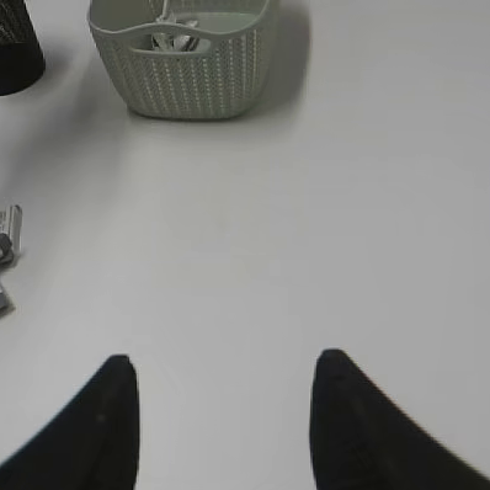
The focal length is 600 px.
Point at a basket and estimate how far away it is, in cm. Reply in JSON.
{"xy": [214, 80], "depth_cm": 49.0}
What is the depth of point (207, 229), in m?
0.458
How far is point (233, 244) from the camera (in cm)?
44.7
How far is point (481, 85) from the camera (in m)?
0.537
